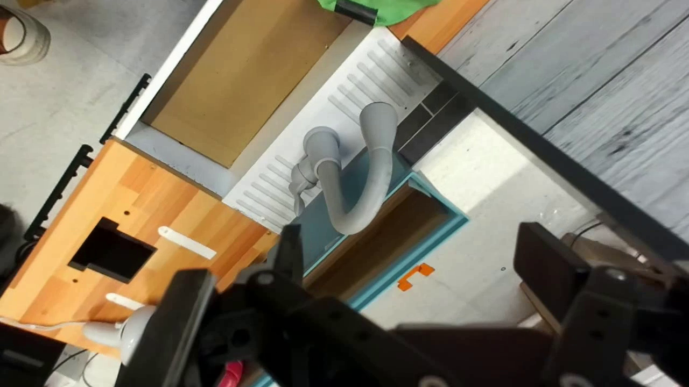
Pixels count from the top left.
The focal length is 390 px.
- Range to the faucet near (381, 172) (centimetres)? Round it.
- 33 cm
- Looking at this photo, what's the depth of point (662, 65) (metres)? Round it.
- 0.26 m
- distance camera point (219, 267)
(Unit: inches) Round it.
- 25 in
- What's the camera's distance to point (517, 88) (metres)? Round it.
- 0.34 m
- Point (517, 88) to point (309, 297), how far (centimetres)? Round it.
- 31 cm
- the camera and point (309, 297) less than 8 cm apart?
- No
